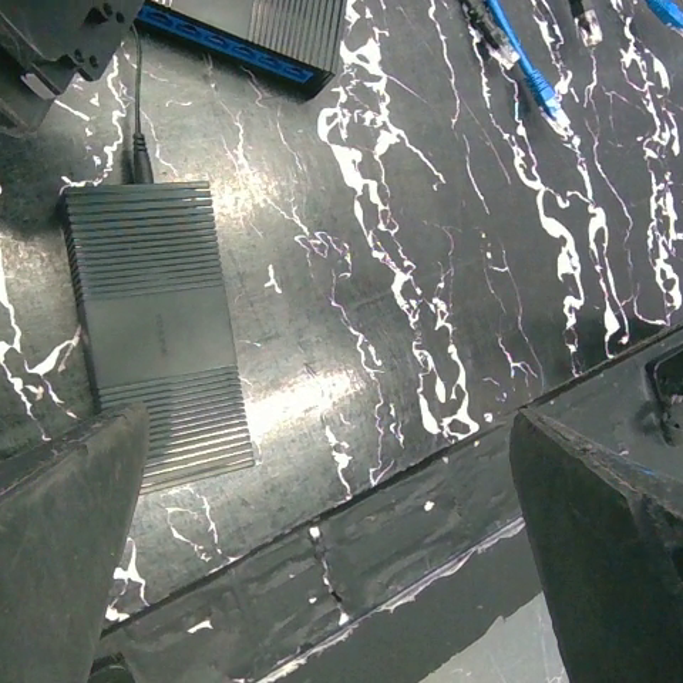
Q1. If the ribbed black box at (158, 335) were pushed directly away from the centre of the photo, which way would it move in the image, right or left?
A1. left

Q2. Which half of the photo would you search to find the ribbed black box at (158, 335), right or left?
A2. left

